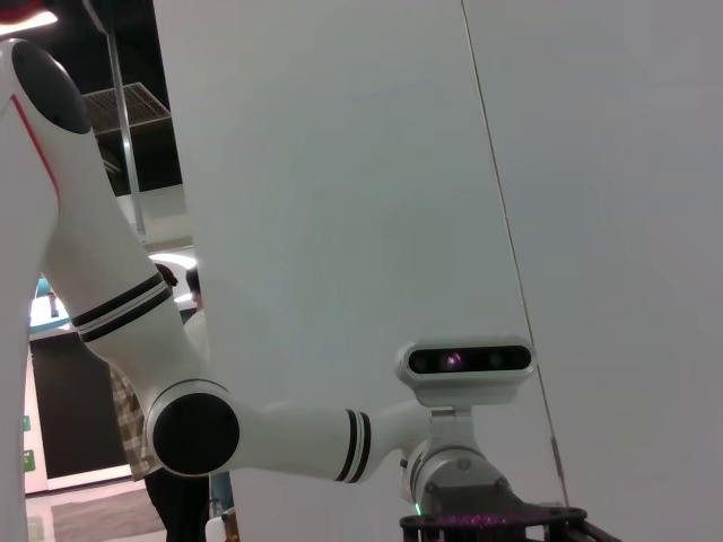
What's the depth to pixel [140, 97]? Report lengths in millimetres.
5179 mm

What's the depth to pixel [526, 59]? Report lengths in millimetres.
883 mm

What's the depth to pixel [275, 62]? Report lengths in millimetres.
932 mm

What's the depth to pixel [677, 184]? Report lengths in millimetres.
841 mm

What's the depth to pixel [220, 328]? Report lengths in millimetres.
896 mm

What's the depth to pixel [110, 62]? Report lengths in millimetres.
4830 mm

